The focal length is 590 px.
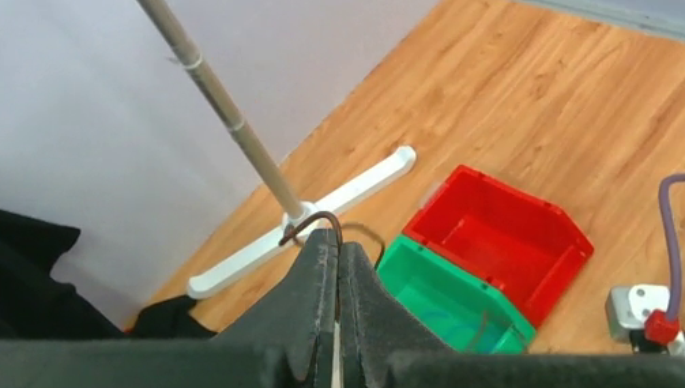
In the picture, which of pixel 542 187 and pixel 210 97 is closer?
pixel 210 97

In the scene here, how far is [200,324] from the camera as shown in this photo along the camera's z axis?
0.813 metres

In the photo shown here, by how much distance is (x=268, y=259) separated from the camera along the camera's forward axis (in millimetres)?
841

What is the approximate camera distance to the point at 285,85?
88.7cm

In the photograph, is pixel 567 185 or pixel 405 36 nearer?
pixel 567 185

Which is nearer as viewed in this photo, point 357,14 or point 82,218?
point 82,218

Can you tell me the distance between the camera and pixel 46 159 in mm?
674

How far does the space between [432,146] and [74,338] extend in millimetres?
536

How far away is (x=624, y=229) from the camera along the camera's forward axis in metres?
0.702

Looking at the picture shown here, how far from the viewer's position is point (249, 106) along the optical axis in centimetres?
85.5

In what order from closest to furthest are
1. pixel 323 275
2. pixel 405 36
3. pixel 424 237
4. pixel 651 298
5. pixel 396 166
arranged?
1. pixel 323 275
2. pixel 651 298
3. pixel 424 237
4. pixel 396 166
5. pixel 405 36

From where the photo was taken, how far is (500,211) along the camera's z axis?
73.2 centimetres

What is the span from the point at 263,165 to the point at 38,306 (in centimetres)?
28.7

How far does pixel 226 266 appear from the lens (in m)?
0.834

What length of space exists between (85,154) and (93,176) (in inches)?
1.28

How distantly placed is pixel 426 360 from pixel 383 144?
0.877 metres

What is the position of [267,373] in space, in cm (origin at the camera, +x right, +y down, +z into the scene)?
(-0.5, 1.2, 4.0)

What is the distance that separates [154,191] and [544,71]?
0.597 metres

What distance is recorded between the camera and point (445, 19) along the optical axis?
1.030 metres

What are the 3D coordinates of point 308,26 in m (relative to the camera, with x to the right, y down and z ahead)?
(-0.051, -0.251, 0.871)

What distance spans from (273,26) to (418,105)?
261mm

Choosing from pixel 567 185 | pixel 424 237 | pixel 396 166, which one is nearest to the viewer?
pixel 424 237

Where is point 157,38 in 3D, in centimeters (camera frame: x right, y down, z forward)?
(-22.6, -18.9, 70.9)
